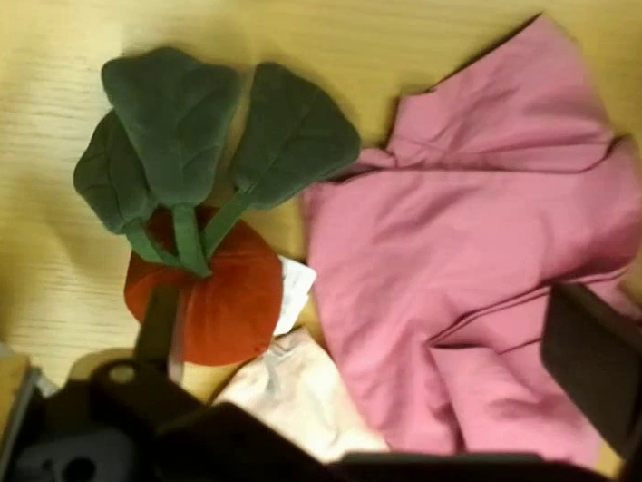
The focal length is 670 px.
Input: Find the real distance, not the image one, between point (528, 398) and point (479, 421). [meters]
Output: ~0.033 m.
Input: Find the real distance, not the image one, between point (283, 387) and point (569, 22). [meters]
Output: ~0.256 m.
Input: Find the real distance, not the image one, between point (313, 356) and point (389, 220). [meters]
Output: ~0.091 m.
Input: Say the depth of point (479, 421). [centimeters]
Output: ~38.9 cm.
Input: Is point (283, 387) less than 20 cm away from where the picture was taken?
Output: No.
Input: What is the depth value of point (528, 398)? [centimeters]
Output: ~39.7 cm.
